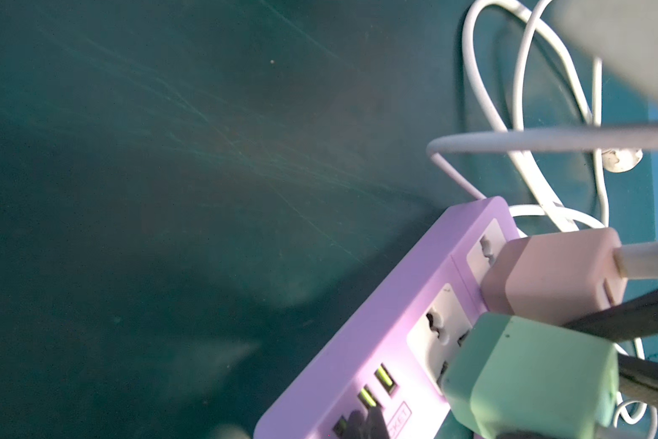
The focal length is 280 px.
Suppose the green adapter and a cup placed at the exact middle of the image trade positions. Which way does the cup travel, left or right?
right

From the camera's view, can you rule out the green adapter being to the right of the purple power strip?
no

